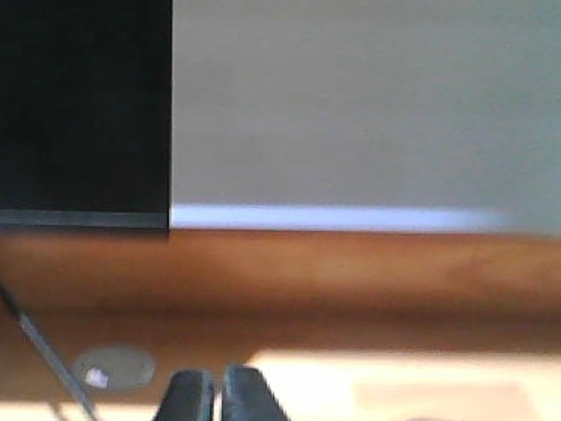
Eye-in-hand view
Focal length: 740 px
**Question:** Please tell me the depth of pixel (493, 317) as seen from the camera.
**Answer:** 70.6 centimeters

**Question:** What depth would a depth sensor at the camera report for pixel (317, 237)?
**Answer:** 66.3 centimeters

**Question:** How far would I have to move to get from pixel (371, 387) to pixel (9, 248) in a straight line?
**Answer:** 32.5 centimeters

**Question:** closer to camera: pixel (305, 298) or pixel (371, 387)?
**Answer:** Pixel (371, 387)

